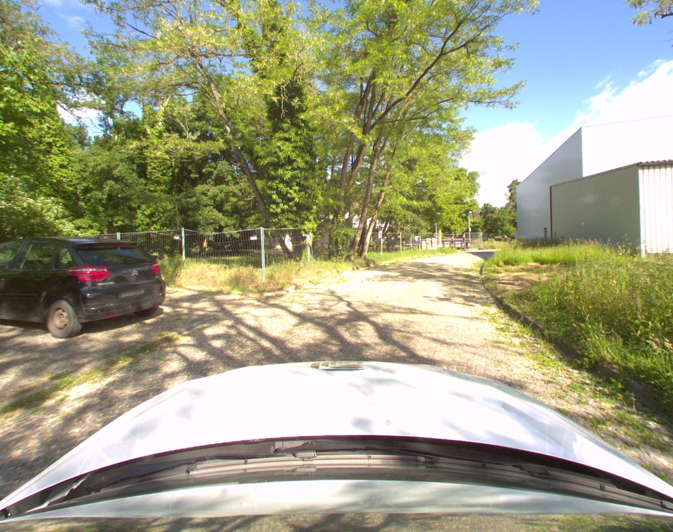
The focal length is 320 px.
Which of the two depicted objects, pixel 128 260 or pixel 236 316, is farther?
pixel 236 316

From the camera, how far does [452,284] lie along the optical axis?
11.0m

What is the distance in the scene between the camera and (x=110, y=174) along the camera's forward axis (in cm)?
2482

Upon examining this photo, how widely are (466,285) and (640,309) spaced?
703 cm

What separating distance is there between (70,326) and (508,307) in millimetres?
8392

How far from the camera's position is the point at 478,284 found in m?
11.6

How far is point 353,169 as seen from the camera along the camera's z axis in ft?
47.6

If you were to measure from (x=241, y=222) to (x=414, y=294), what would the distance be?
23400 millimetres

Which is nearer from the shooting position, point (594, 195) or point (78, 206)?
point (594, 195)

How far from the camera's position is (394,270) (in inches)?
613

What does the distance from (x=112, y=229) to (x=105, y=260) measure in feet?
78.0

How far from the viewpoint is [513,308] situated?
693 centimetres

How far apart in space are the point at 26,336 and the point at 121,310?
151cm

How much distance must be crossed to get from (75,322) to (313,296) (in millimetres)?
5170

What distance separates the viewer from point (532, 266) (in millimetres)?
14964

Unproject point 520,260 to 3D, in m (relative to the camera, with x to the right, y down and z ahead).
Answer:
(8.74, -0.27, 15.46)

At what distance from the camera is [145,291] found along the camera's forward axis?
6.07m

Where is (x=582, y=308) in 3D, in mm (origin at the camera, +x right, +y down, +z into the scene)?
(3961, 663, 5306)

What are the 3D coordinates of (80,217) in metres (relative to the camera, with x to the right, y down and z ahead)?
(-20.89, -3.92, 25.62)

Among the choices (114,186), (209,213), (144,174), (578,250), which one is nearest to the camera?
(578,250)

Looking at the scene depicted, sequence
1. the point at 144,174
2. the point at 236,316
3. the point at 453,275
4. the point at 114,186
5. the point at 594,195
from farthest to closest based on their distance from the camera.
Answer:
the point at 144,174, the point at 114,186, the point at 594,195, the point at 453,275, the point at 236,316

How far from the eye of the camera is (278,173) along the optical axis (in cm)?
1262

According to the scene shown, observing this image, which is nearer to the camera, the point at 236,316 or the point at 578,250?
the point at 236,316
